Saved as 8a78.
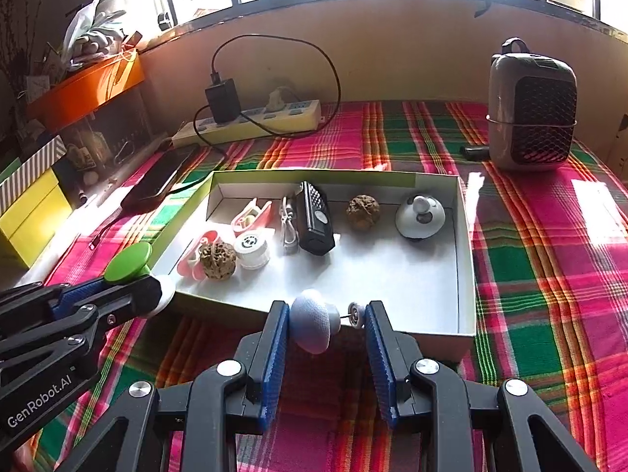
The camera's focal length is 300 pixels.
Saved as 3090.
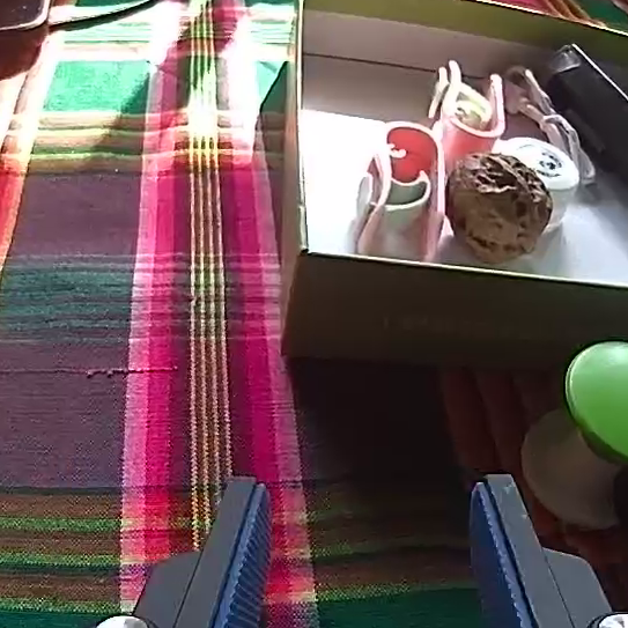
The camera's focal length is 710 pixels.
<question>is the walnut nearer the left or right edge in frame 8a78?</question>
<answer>left</answer>
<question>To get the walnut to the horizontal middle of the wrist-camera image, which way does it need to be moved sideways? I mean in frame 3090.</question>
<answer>left</answer>
